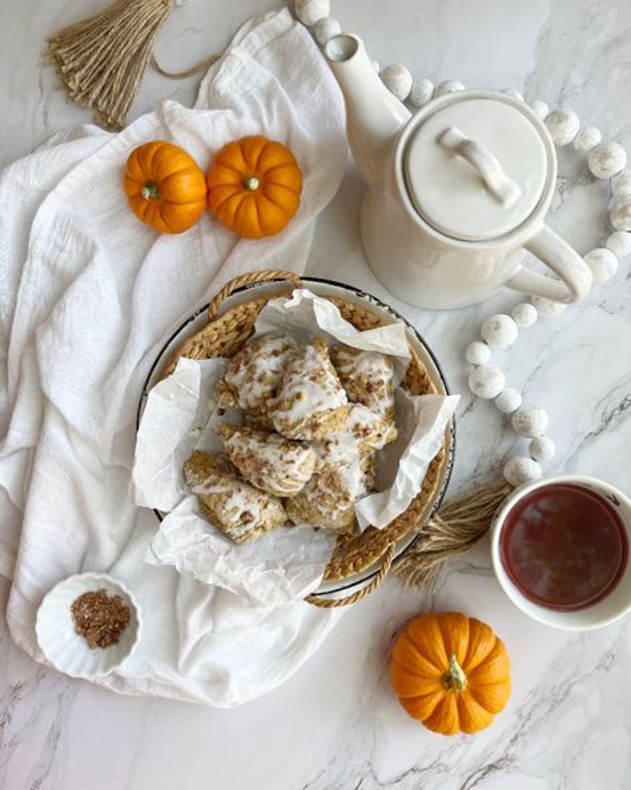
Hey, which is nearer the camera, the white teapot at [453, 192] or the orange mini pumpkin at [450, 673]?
The white teapot.
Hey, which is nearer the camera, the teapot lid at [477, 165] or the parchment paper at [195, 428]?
The teapot lid.
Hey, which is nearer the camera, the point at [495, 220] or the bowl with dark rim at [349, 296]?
The point at [495, 220].
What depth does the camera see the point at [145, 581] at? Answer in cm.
About 92.4 cm.
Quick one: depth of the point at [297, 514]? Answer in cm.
About 87.6 cm.
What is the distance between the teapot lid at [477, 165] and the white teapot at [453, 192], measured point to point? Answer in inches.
About 1.1 in.
